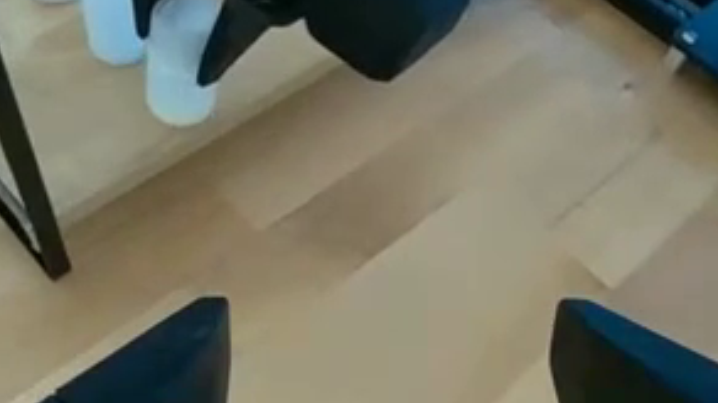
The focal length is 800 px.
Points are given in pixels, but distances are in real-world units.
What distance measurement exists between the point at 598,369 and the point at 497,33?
0.457 m

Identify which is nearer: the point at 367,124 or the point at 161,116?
the point at 161,116

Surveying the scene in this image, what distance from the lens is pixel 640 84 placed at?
1.704 feet

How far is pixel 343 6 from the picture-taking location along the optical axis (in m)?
0.265

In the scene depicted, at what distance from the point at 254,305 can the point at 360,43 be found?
16.5 centimetres

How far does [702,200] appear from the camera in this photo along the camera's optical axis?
1.543 ft

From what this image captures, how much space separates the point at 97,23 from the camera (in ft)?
1.244

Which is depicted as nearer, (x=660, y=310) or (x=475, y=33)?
(x=660, y=310)

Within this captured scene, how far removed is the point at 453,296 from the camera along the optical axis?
0.406 metres

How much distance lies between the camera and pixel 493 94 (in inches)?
19.37

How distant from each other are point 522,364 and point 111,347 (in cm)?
19.6

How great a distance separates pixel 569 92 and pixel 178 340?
0.448m

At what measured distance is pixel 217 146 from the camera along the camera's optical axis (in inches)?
17.15

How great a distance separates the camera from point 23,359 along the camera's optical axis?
34.9 cm

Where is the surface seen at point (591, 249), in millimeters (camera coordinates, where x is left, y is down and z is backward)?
(-125, 26, -437)

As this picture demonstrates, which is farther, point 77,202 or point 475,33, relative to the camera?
point 475,33

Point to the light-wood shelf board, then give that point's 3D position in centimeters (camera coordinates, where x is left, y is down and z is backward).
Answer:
(264, 129), at (5.4, -4.1, -44.8)

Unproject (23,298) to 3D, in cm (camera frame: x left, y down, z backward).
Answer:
(15.9, 4.6, -36.6)
